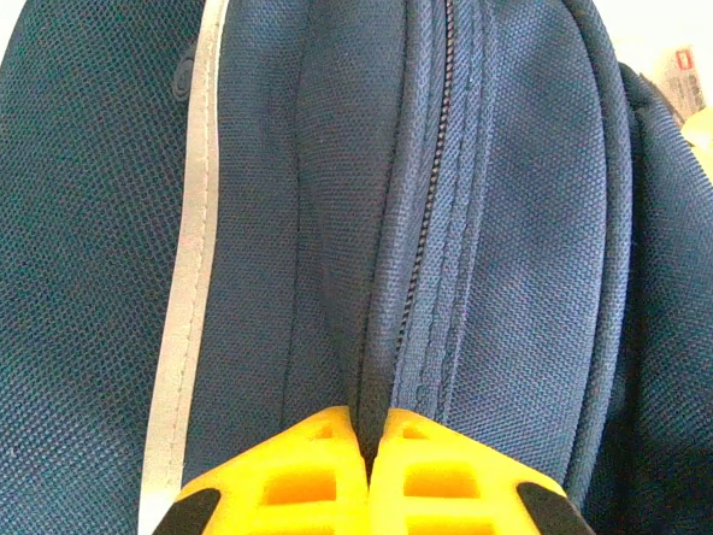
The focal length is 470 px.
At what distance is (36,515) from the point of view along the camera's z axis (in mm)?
114

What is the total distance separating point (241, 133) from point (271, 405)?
0.213ft

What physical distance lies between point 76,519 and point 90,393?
0.03m

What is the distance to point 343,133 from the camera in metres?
0.09

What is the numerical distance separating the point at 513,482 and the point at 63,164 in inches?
5.03

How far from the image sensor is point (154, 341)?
0.374 feet

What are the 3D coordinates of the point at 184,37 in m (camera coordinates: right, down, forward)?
(-0.046, -0.061, 0.123)

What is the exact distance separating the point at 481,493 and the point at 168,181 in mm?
98

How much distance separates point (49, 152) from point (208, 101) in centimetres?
4.8

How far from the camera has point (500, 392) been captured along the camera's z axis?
94mm

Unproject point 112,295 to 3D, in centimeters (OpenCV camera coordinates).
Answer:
(-6.1, 0.7, 11.7)

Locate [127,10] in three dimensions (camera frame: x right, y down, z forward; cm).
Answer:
(-6.2, -6.9, 12.4)

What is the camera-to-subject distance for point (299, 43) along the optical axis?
0.11 metres

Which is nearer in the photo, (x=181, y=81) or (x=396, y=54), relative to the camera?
(x=396, y=54)

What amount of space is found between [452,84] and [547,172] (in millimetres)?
31

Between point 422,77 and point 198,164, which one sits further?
point 198,164

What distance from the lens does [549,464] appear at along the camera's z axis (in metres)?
0.10

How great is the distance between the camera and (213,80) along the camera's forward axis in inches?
4.47

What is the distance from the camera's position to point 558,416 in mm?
95

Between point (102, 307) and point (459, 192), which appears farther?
point (102, 307)

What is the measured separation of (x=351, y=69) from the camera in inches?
3.35
